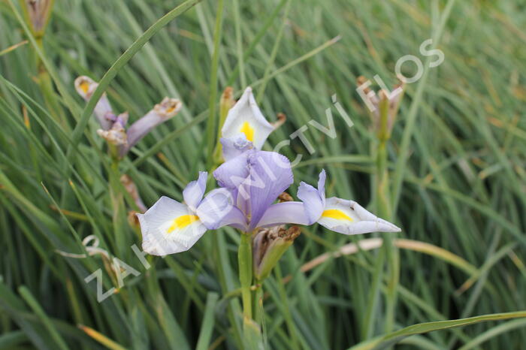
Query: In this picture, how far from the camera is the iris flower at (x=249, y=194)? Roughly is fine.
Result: 0.29 m
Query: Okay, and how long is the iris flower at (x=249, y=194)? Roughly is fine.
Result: 0.09 m
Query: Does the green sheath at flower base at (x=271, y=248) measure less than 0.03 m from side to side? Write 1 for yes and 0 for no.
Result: 1
